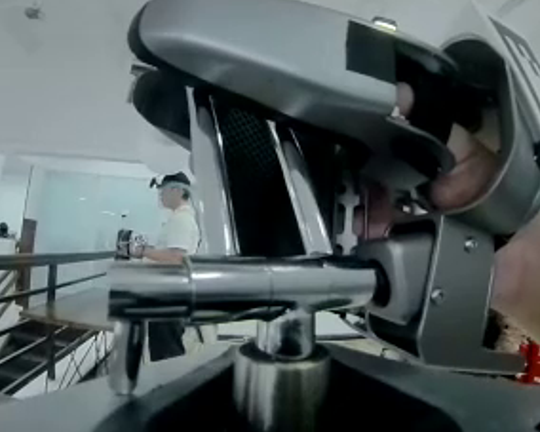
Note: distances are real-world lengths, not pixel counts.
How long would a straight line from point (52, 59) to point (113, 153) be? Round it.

6 feet

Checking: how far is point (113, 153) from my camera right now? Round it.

12 feet

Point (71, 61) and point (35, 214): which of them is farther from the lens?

point (35, 214)

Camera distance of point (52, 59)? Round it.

11 feet

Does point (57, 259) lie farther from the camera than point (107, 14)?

no

